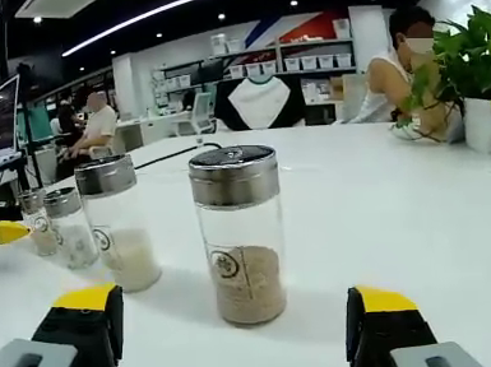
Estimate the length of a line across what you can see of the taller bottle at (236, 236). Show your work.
True size ≈ 4.9 cm
Edge pixels: (204, 240), (282, 231)
Apparent size = √((282 − 204)² + (240 − 231)²) = 79 px
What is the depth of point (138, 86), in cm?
582.0
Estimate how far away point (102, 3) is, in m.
3.109
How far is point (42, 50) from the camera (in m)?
1.612
